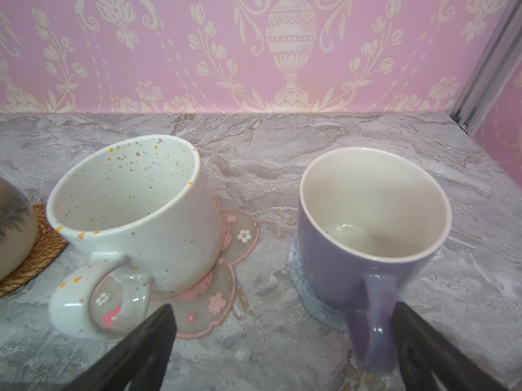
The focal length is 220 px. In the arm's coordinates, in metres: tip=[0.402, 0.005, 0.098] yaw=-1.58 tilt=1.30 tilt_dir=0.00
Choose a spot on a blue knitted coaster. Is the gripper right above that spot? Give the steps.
Blue knitted coaster: pixel (328, 314)
Going straight down, the gripper lands at: (284, 368)
Error right in the image ≈ 0.035 m
Error up in the image ≈ 0.031 m
Image right, in the arm's axes = (cos(yaw), sin(yaw)) = (cos(-1.58), sin(-1.58)) = (-0.009, -1.000)
Image up, in the arm's axes = (-sin(yaw), cos(yaw)) = (1.000, -0.009)
Move = error right * image right + error up * image up = 0.035 * (-0.009, -1.000) + 0.031 * (1.000, -0.009) = (0.031, -0.035) m
New position = tip + move = (0.402, 0.005) + (0.031, -0.035) = (0.433, -0.030) m
Distance to move = sqrt(0.031^2 + (-0.035)^2) = 0.047 m
Lined up (within 0.02 m)? 0.047 >= 0.02, so no
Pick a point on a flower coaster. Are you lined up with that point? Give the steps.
Flower coaster: pixel (202, 306)
Going straight down, the gripper lands at: (284, 368)
Error right in the image ≈ -0.067 m
Error up in the image ≈ 0.038 m
Image right, in the arm's axes = (cos(yaw), sin(yaw)) = (cos(-1.58), sin(-1.58)) = (-0.009, -1.000)
Image up, in the arm's axes = (-sin(yaw), cos(yaw)) = (1.000, -0.009)
Move = error right * image right + error up * image up = -0.067 * (-0.009, -1.000) + 0.038 * (1.000, -0.009) = (0.039, 0.067) m
New position = tip + move = (0.402, 0.005) + (0.039, 0.067) = (0.441, 0.072) m
Distance to move = sqrt(0.039^2 + 0.067^2) = 0.078 m
Lined up (within 0.02 m)? 0.078 >= 0.02, so no
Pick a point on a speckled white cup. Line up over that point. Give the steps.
Speckled white cup: pixel (132, 208)
Going straight down, the gripper lands at: (284, 368)
Error right in the image ≈ -0.134 m
Error up in the image ≈ 0.098 m
Image right, in the arm's axes = (cos(yaw), sin(yaw)) = (cos(-1.58), sin(-1.58)) = (-0.009, -1.000)
Image up, in the arm's axes = (-sin(yaw), cos(yaw)) = (1.000, -0.009)
Move = error right * image right + error up * image up = -0.134 * (-0.009, -1.000) + 0.098 * (1.000, -0.009) = (0.099, 0.133) m
New position = tip + move = (0.402, 0.005) + (0.099, 0.133) = (0.501, 0.138) m
Distance to move = sqrt(0.099^2 + 0.133^2) = 0.166 m
Lined up before the move (within 0.02 m)? 0.166 >= 0.02, so no
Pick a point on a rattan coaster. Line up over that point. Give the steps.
Rattan coaster: pixel (50, 243)
Going straight down, the gripper lands at: (284, 368)
Error right in the image ≈ -0.237 m
Error up in the image ≈ 0.094 m
Image right, in the arm's axes = (cos(yaw), sin(yaw)) = (cos(-1.58), sin(-1.58)) = (-0.009, -1.000)
Image up, in the arm's axes = (-sin(yaw), cos(yaw)) = (1.000, -0.009)
Move = error right * image right + error up * image up = -0.237 * (-0.009, -1.000) + 0.094 * (1.000, -0.009) = (0.096, 0.236) m
New position = tip + move = (0.402, 0.005) + (0.096, 0.236) = (0.498, 0.241) m
Distance to move = sqrt(0.096^2 + 0.236^2) = 0.255 m
Lined up before the move (within 0.02 m)? 0.255 >= 0.02, so no
